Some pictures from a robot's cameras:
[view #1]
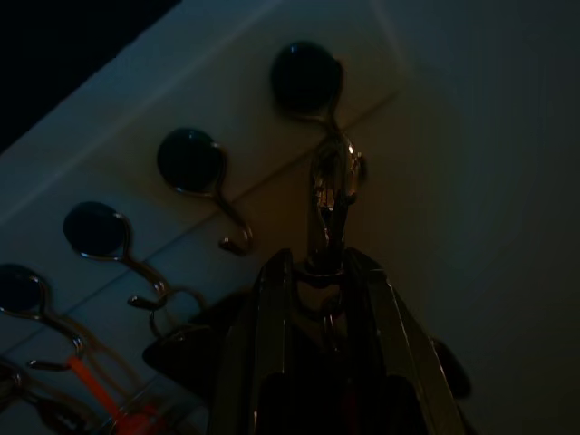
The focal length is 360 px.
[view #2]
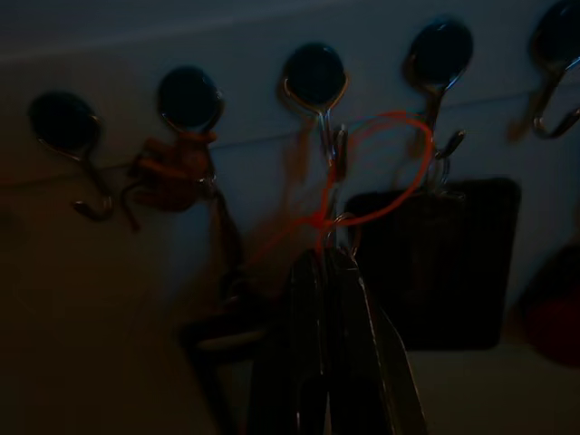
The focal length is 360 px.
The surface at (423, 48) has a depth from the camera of 11.1 centimetres.
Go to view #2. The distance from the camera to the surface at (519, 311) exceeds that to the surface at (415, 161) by 3.9 centimetres.
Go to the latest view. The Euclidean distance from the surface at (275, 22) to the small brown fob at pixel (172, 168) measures 5.6 centimetres.
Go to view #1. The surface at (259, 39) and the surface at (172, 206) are 5.9 centimetres apart.
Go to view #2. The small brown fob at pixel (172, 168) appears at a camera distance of 12.0 centimetres.
